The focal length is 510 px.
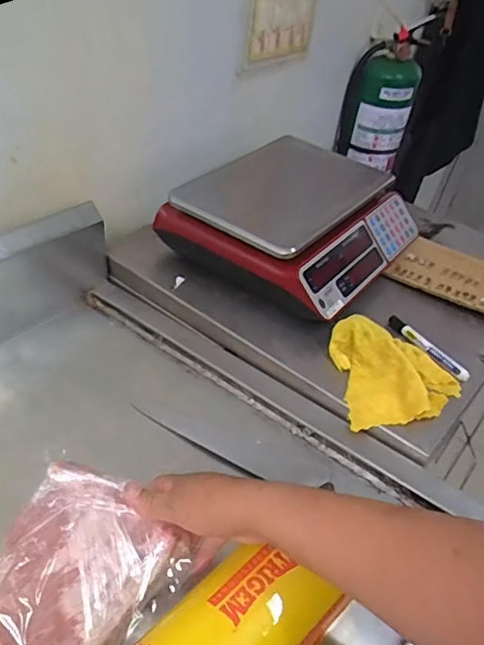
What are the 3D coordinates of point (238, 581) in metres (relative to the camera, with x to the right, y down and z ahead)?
(-0.003, 0.218, 0.409)

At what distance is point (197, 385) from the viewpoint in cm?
71.1

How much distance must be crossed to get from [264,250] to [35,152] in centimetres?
34.2

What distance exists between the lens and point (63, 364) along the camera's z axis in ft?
2.397

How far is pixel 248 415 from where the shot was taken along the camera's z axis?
0.675 meters

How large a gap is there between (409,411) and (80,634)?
0.451 m

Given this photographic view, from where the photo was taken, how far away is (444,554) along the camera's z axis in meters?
0.332

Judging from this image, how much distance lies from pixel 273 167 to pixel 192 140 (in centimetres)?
15.3

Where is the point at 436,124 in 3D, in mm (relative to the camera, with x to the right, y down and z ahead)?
(585, -593, 1702)

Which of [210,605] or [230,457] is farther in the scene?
[230,457]

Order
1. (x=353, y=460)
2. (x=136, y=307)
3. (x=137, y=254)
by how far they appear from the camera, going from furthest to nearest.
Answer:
1. (x=137, y=254)
2. (x=136, y=307)
3. (x=353, y=460)

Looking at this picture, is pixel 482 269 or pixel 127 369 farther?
pixel 482 269

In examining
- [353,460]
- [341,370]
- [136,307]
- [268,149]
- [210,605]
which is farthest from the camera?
[268,149]

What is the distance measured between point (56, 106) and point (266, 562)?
0.638 meters

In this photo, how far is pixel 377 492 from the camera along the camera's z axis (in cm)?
60.4

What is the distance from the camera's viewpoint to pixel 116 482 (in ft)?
1.554

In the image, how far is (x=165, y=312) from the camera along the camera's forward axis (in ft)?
2.612

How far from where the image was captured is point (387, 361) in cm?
67.9

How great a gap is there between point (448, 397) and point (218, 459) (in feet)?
1.026

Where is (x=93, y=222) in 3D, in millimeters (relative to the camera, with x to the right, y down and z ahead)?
(-229, -150, 786)

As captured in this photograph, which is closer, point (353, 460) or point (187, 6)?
point (353, 460)

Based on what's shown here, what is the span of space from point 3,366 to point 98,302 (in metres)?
0.184

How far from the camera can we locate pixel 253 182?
38.56 inches
